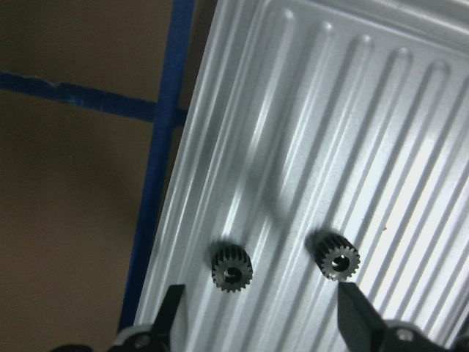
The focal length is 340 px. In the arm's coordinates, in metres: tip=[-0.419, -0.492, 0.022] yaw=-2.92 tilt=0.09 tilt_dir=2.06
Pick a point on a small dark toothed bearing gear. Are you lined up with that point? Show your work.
Small dark toothed bearing gear: pixel (231, 267)
Spot straight below the gripper: (255, 268)
Error right in the picture ≈ -0.014 m
Error up in the picture ≈ 0.007 m
Picture right, in the arm's axes = (cos(yaw), sin(yaw)) = (cos(-2.92), sin(-2.92)) = (-0.976, -0.220)
Picture up, in the arm's axes = (-sin(yaw), cos(yaw)) = (0.220, -0.976)
Move = error right × picture right + error up × picture up = -0.014 × (-0.976, -0.220) + 0.007 × (0.220, -0.976) = (0.015, -0.004) m
Target = tip + move = (-0.419, -0.492) + (0.015, -0.004) = (-0.404, -0.496) m
Distance to move = √(0.015² + (-0.004)²) = 0.016 m
Lined up (within 0.02 m)? 0.016 < 0.02, so yes
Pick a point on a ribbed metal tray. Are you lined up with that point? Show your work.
Ribbed metal tray: pixel (327, 120)
Spot straight below the gripper: (255, 268)
Error right in the picture ≈ 0.037 m
Error up in the picture ≈ 0.081 m
Picture right, in the arm's axes = (cos(yaw), sin(yaw)) = (cos(-2.92), sin(-2.92)) = (-0.976, -0.220)
Picture up, in the arm's axes = (-sin(yaw), cos(yaw)) = (0.220, -0.976)
Move = error right × picture right + error up × picture up = 0.037 × (-0.976, -0.220) + 0.081 × (0.220, -0.976) = (-0.018, -0.087) m
Target = tip + move = (-0.419, -0.492) + (-0.018, -0.087) = (-0.437, -0.579) m
Distance to move = √((-0.018)² + (-0.087)²) = 0.089 m
Lined up (within 0.02 m)? 0.089 ≥ 0.02, so no
